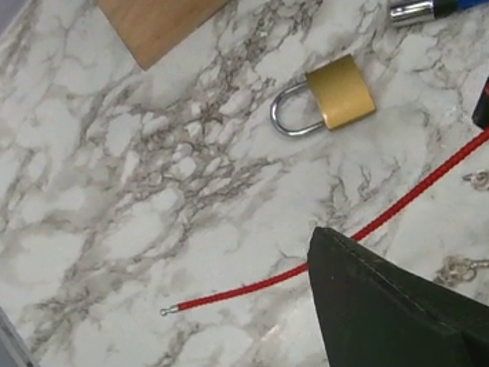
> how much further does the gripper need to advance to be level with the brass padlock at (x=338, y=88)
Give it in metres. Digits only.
0.333
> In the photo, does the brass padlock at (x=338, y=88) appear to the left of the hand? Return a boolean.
false
